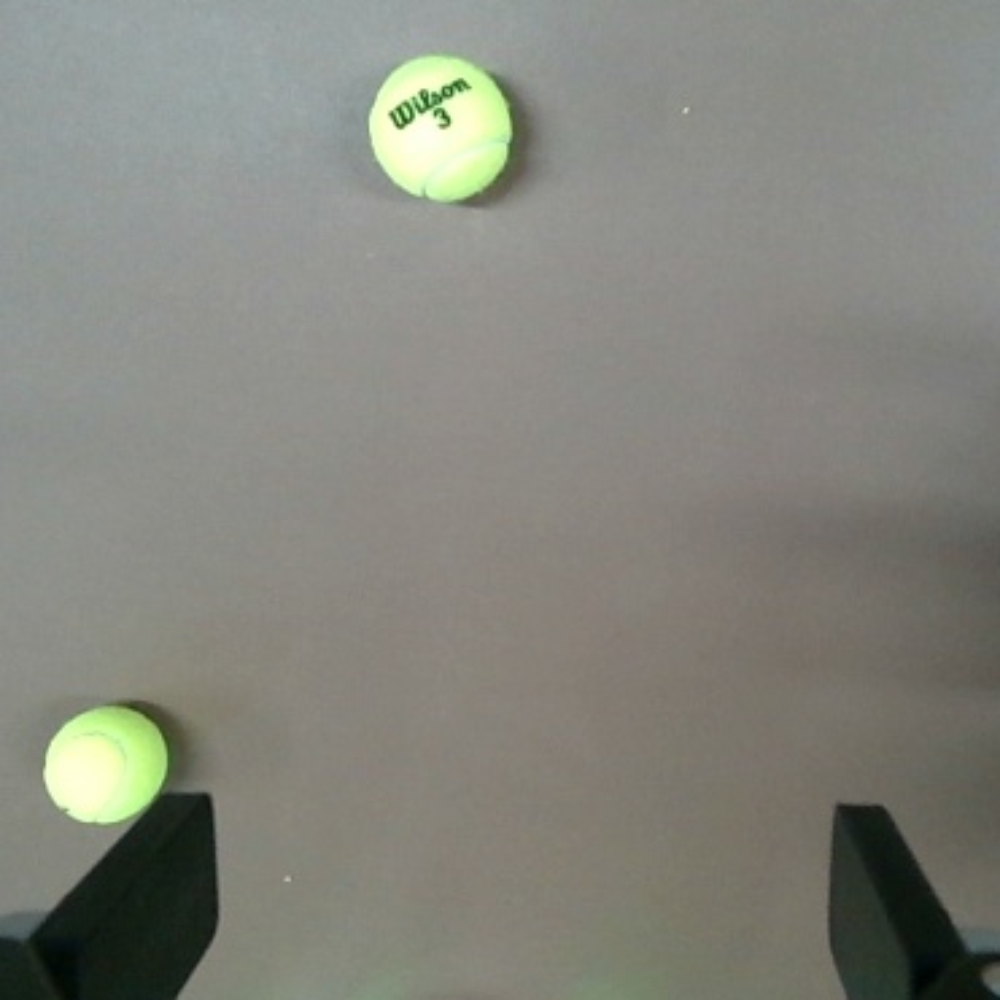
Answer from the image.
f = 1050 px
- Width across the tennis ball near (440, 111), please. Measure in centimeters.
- 6.7cm
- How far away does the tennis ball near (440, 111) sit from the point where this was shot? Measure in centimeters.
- 48.9cm
